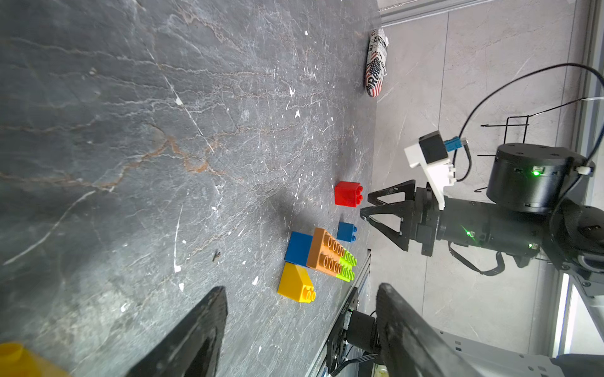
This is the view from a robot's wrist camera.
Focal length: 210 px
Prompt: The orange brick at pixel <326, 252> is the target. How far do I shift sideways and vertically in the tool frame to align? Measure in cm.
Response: 2.5 cm to the right / 6.6 cm down

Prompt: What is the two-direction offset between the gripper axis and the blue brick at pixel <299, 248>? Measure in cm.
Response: 0.2 cm to the left / 8.4 cm down

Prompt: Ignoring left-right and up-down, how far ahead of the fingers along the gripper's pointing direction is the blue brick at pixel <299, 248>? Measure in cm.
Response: 11.8 cm

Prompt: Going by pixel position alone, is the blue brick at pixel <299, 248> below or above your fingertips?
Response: above

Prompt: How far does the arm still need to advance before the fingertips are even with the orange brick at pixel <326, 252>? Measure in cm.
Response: 9.5 cm

